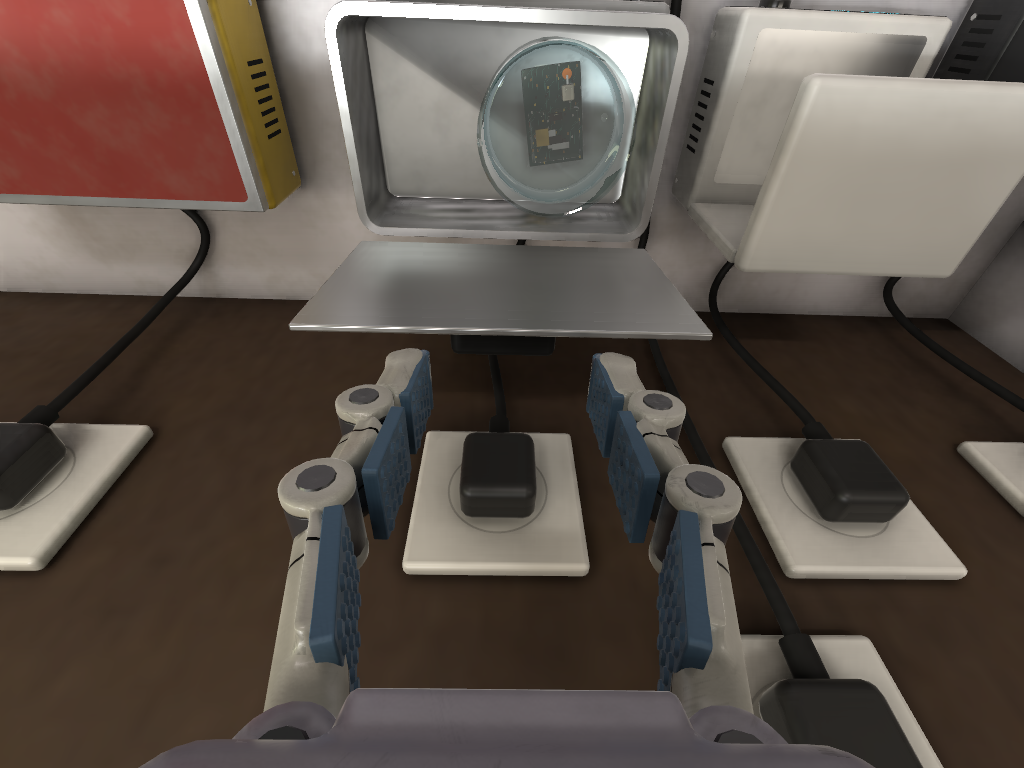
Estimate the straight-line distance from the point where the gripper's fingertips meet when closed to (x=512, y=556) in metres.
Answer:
0.094

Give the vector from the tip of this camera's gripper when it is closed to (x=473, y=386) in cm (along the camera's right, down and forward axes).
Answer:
(-2.6, -0.5, 16.5)

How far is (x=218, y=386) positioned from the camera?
11.62 inches

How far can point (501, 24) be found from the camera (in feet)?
0.725

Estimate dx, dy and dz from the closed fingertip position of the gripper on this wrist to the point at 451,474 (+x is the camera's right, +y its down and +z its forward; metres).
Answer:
(-0.031, 0.040, 0.096)

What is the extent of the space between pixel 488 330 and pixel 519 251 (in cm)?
8.8

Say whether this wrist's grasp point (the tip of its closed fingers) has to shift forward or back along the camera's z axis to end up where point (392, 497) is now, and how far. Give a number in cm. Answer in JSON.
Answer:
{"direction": "back", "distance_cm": 3.1}

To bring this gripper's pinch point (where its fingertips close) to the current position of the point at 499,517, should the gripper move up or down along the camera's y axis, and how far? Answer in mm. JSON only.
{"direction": "down", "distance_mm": 56}

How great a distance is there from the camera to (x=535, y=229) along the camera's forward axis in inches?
9.51

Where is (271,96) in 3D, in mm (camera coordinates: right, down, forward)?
(-145, -173, 272)

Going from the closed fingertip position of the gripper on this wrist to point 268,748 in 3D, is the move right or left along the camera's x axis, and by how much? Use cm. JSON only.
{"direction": "left", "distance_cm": 2.3}

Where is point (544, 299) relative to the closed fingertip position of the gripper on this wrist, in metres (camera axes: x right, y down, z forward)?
(0.014, -0.041, 0.043)

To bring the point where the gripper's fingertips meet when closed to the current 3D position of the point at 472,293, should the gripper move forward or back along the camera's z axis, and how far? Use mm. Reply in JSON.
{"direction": "forward", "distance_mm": 46}

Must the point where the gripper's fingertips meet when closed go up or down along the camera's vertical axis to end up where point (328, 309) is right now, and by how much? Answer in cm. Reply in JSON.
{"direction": "up", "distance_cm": 3.5}

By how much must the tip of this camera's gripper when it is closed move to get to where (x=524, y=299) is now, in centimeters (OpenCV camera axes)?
(0.5, -4.1, 4.2)

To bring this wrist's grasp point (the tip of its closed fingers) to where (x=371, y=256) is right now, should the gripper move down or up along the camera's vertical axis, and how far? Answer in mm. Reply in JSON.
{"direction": "up", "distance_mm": 69}

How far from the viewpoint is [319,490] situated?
90 millimetres

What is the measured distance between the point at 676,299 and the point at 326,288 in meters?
0.144

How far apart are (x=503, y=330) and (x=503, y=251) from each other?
0.086 metres

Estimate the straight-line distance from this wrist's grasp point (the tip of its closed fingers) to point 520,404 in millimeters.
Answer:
153
